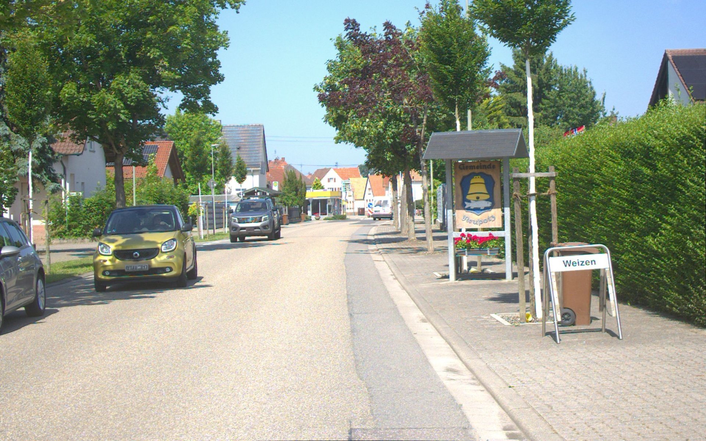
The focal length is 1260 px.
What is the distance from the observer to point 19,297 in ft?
52.2

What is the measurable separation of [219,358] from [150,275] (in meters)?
10.7

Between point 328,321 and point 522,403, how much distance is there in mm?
6977

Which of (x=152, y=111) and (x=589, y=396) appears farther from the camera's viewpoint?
(x=152, y=111)

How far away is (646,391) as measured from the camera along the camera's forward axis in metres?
9.72

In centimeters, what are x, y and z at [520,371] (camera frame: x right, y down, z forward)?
(150, 137, 1114)

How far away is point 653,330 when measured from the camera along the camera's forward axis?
13628 millimetres

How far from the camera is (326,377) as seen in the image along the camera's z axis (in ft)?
36.2

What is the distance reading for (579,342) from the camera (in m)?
12.9

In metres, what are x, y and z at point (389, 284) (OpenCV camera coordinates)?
(0.71, 1.25, 22.89)

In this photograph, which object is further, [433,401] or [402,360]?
[402,360]

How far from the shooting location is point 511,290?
65.6 feet

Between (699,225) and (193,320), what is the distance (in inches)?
258

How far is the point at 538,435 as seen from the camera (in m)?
8.16

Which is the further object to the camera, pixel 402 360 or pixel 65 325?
pixel 65 325

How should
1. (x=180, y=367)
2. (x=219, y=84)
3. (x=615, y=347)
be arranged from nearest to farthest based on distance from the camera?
1. (x=180, y=367)
2. (x=615, y=347)
3. (x=219, y=84)

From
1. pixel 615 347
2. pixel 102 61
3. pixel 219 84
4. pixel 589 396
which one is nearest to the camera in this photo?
pixel 589 396

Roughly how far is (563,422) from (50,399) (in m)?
4.02

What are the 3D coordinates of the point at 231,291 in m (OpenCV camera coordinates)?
(-2.01, 1.27, 21.18)

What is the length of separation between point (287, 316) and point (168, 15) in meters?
24.6

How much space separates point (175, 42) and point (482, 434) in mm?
32625

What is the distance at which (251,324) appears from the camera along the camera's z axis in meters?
15.7

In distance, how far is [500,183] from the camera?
22.3 metres
